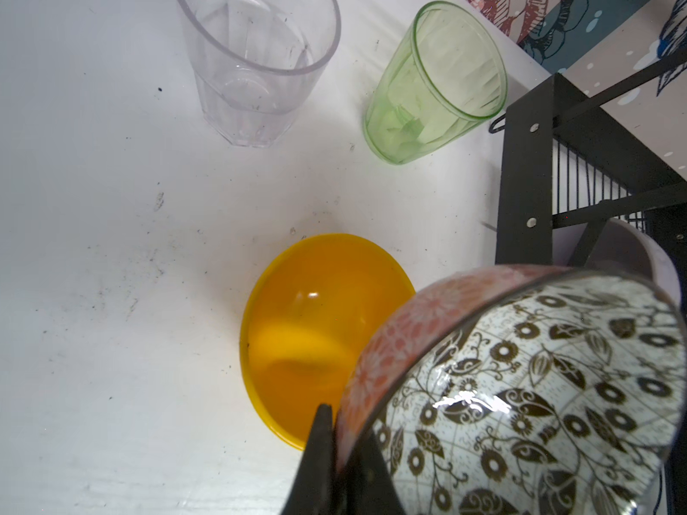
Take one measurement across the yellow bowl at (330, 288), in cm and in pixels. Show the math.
Actual span ~ 10.4 cm
Edges: (256, 409), (366, 240)
Apparent span = sqrt((366 - 256)**2 + (409 - 240)**2) = 202 px
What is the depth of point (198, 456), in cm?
17.4
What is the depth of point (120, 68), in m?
0.196
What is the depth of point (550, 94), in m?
0.272
